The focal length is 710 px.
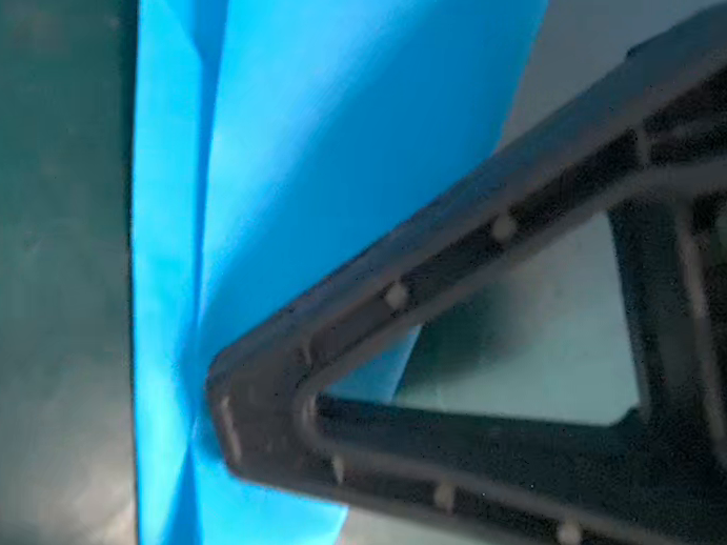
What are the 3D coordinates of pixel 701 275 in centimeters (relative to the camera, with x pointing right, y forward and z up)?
(3.3, 7.7, 0.0)

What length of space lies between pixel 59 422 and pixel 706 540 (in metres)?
0.08

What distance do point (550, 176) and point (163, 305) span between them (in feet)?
0.18

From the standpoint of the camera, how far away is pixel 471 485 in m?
0.09

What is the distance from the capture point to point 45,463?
9.2cm

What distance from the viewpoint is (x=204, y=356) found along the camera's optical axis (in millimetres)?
105

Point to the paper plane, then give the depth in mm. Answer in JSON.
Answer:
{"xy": [334, 48], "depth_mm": 114}

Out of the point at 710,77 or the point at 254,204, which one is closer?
the point at 710,77

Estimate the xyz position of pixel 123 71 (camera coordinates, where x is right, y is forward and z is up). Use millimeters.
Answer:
(-35, 98, 27)

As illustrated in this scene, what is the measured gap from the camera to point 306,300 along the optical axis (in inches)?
3.90

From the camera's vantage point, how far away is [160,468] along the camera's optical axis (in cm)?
10.1

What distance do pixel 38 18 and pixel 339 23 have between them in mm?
47

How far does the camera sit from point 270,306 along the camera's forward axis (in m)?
0.11

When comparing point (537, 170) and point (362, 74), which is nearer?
point (537, 170)

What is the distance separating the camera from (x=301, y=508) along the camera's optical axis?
11.4 centimetres

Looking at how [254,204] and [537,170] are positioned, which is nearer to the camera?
[537,170]

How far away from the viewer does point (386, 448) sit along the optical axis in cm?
9.5
